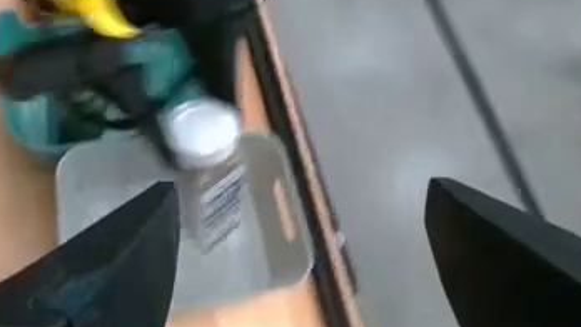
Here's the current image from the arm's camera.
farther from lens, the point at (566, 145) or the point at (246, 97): the point at (566, 145)
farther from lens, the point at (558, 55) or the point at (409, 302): the point at (558, 55)
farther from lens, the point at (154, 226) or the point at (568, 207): the point at (568, 207)
